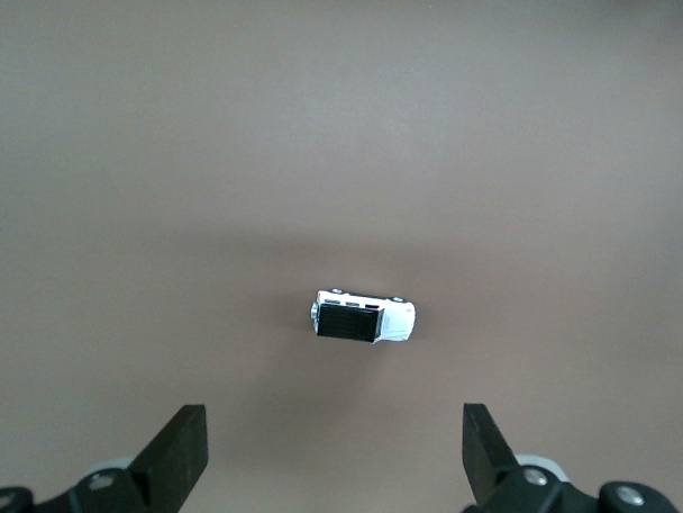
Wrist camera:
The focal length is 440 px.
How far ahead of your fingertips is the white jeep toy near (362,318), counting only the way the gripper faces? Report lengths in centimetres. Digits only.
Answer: 33.3
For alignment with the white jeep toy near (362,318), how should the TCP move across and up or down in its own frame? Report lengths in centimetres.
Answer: right: 0.9, down: 4.9
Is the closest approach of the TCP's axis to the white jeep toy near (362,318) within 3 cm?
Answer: no
